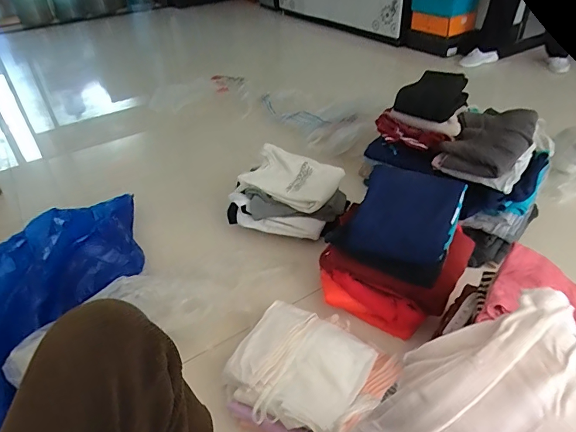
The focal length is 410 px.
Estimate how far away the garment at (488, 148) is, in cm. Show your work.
Opposite edges: (442, 143), (532, 143)
True span ≈ 23.3 cm
Span in the image = 532 - 442 = 90 px
Distance = focal length · true span / span in the image = 410 · 23.3 / 90 = 106.1 cm
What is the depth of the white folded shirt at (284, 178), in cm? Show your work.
Opposite edges: (240, 174), (325, 203)
True span ≈ 25.0 cm
Span in the image = √((325 - 240)² + (203 - 174)²) = 90 px
Distance = focal length · true span / span in the image = 410 · 25.0 / 90 = 113.9 cm
